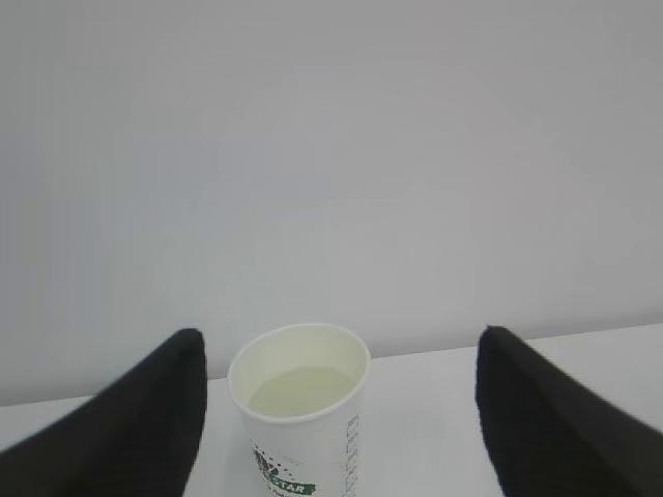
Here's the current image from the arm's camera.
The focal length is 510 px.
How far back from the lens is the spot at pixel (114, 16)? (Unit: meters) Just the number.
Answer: 0.348
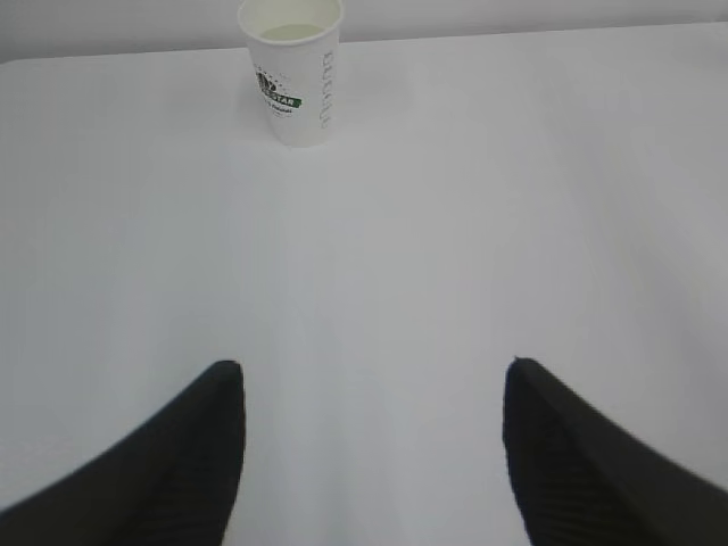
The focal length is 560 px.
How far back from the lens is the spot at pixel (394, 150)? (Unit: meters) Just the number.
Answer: 0.524
